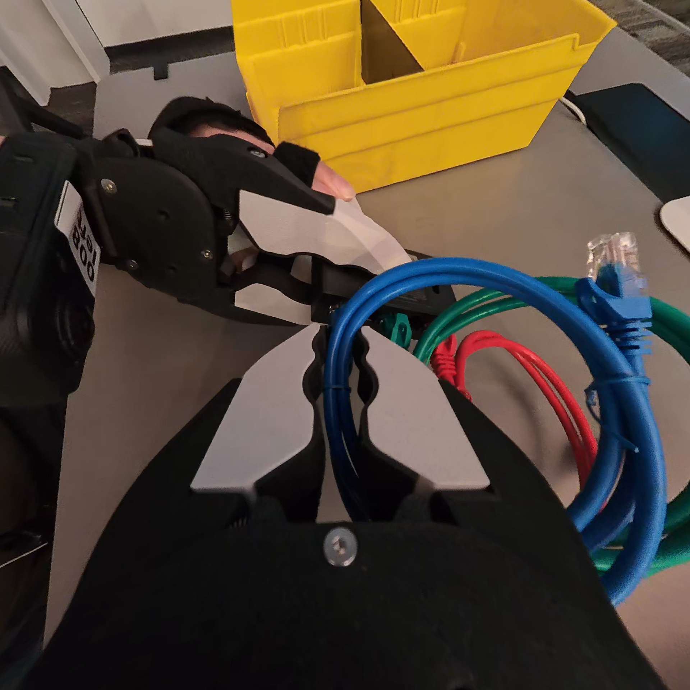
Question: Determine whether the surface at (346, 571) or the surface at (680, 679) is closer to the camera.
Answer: the surface at (346, 571)

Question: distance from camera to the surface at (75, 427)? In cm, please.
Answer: 22.3 cm

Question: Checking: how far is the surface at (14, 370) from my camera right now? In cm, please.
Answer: 7.9 cm

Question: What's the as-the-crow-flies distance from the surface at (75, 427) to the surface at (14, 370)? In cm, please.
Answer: 19.5 cm

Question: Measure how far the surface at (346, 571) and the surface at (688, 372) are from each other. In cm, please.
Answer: 32.0 cm

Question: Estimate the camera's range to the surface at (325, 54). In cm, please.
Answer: 34.7 cm

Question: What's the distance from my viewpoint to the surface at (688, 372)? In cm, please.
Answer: 22.5 cm

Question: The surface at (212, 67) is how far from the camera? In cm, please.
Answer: 42.3 cm

